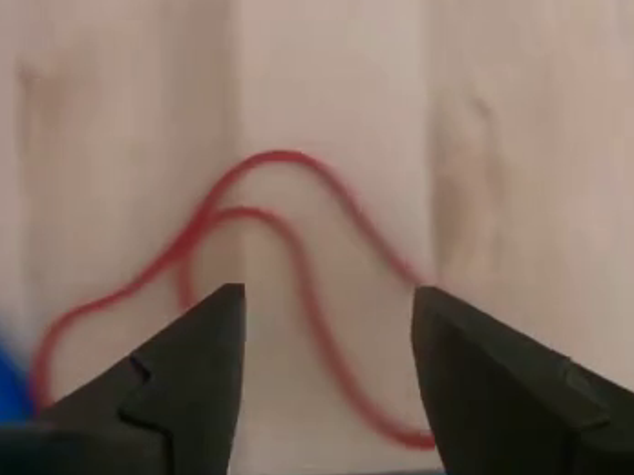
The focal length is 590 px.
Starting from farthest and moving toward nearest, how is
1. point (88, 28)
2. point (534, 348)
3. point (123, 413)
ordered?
point (88, 28) > point (534, 348) > point (123, 413)

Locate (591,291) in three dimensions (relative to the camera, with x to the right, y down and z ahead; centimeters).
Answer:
(6.0, 1.2, 13.5)

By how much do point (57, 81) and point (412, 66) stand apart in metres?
0.080

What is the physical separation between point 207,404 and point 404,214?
0.235ft

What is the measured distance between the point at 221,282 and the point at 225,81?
0.148 feet

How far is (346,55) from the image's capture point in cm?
13.2

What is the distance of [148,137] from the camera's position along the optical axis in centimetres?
13.1

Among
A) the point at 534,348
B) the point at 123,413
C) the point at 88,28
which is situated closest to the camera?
the point at 123,413

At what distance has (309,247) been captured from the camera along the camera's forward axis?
133mm

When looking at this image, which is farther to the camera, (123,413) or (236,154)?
(236,154)

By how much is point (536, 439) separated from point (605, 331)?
0.079 metres

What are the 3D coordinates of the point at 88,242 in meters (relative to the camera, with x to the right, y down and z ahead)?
(-0.052, 0.001, 0.131)

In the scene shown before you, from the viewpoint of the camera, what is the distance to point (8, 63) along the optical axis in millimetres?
129

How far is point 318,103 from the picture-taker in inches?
5.19

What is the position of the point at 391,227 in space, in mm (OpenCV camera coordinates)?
(16, -2, 133)

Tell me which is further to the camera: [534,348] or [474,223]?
[474,223]

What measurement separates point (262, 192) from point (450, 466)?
0.223ft

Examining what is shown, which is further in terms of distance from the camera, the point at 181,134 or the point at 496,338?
the point at 181,134

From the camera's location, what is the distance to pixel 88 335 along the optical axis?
0.131 meters

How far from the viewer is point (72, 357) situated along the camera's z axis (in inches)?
5.17

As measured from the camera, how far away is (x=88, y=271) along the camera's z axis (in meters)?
0.131

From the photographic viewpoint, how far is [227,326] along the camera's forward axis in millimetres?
87
